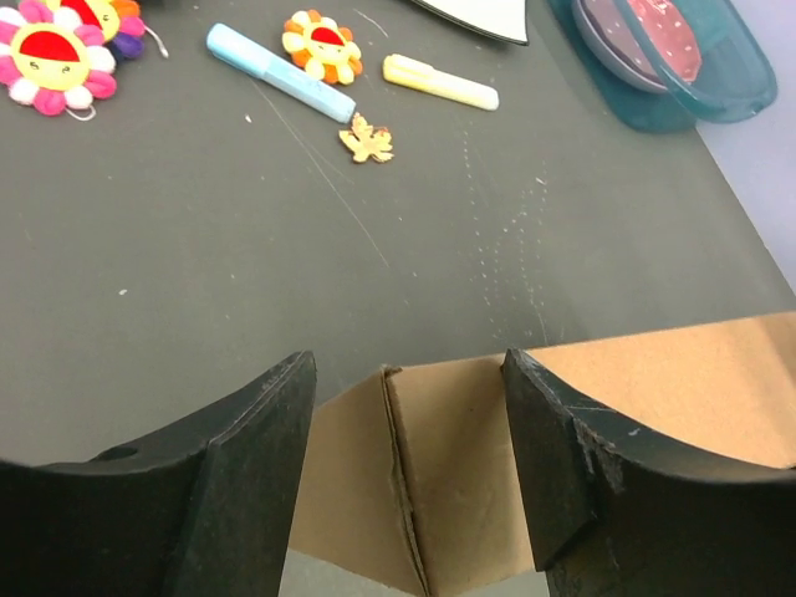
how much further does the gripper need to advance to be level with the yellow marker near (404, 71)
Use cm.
approx. 35.1 cm
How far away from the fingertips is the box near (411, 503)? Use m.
approx. 0.041 m
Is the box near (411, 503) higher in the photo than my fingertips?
no
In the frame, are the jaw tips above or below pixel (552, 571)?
above
